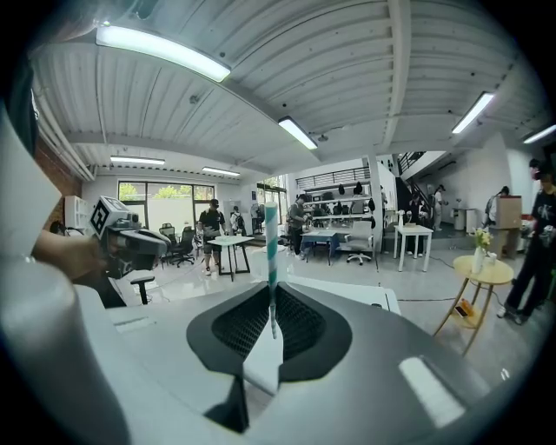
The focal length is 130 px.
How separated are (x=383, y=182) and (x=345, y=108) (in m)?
4.769

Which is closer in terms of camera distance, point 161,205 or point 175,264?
point 175,264

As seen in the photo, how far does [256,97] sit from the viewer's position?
56.55 inches

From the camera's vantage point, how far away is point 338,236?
298.5cm

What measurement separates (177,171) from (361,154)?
591.4cm

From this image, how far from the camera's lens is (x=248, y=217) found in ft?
19.011

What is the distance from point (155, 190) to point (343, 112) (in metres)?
5.817

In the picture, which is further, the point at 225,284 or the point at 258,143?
the point at 258,143

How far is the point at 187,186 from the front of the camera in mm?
4561

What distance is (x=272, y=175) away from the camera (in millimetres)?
4833

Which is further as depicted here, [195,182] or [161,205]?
[195,182]

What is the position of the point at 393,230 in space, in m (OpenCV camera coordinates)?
(2.975, 0.284, 2.693)

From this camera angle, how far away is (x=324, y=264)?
2699 millimetres

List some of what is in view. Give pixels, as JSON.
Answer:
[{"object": "straw", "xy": [271, 253]}]

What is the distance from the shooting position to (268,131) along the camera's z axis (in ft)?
7.803

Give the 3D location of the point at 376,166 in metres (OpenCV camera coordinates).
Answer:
(2.614, -1.384, 2.800)

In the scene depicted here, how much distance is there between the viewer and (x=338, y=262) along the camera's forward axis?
267.0cm

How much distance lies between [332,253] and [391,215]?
12.364ft
